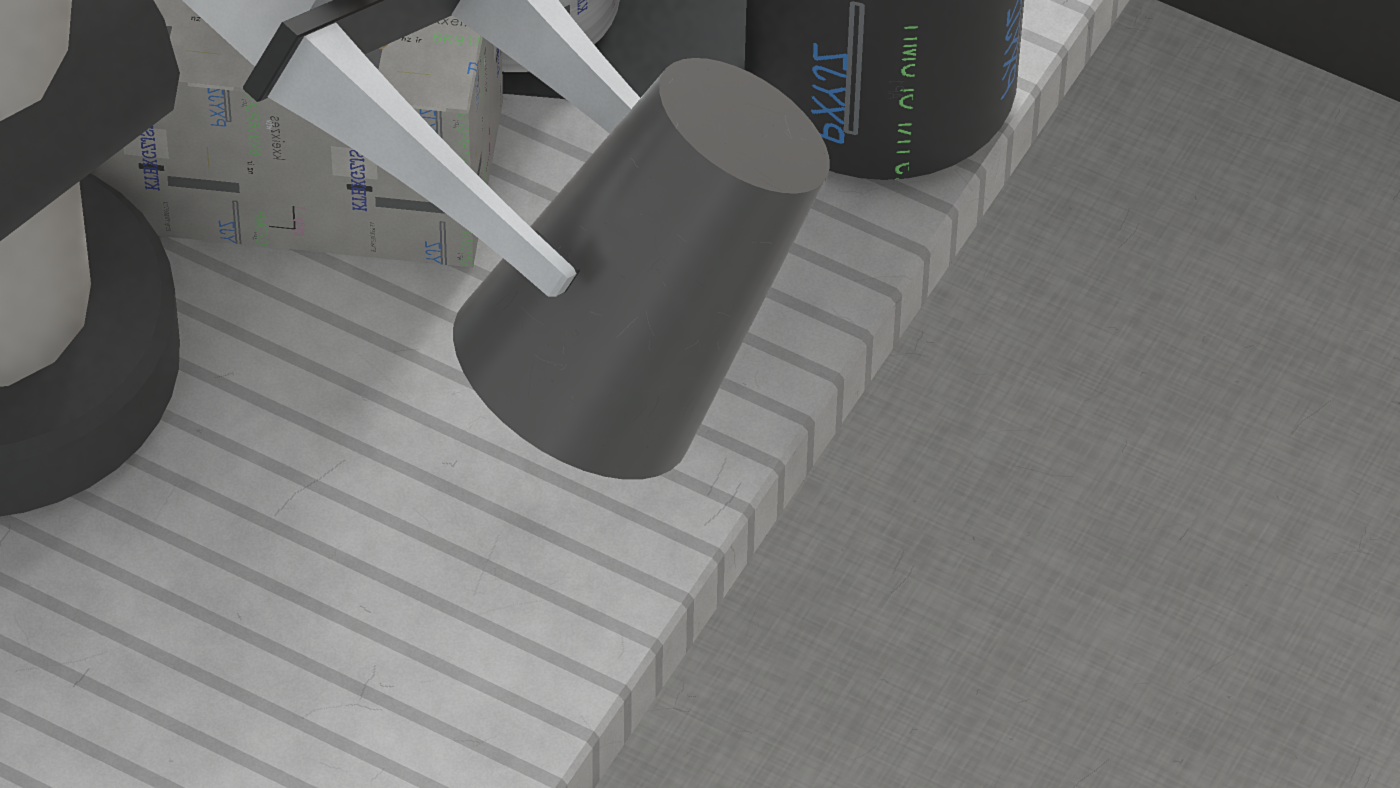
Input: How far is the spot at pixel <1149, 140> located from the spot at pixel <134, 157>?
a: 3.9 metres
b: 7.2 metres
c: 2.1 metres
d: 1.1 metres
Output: d
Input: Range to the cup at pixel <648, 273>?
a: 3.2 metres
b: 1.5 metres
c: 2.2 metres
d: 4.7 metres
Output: b
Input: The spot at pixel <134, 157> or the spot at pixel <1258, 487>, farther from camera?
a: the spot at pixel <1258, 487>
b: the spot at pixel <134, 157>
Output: a
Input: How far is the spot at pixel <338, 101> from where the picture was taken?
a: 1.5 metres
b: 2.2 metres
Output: a
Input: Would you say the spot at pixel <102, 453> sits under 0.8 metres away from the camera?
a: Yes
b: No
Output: b
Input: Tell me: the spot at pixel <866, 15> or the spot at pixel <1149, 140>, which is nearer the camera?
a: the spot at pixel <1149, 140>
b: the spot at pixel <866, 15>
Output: b
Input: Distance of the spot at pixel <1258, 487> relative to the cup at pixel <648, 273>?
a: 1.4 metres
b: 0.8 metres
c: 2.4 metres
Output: a
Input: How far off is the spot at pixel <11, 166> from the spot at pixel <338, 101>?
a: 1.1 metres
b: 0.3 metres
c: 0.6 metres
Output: b
